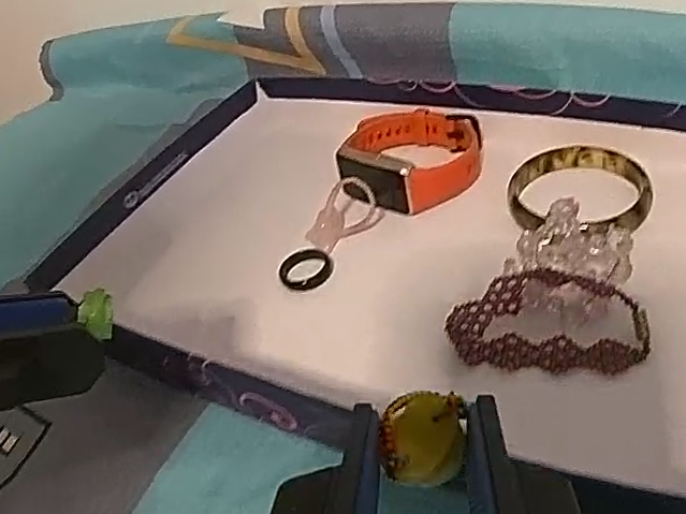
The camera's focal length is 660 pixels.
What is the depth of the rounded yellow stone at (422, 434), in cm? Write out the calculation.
Physical size ≈ 1.9 cm
Edge pixels: (422, 391), (422, 487)
Size in pixels = 487 − 391 = 96 px
Distance = focal length × physical size ÷ size in pixels = 660 × 1.9 ÷ 96 = 13.1 cm
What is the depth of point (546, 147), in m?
0.302
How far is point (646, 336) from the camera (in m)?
0.211
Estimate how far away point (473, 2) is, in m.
0.367
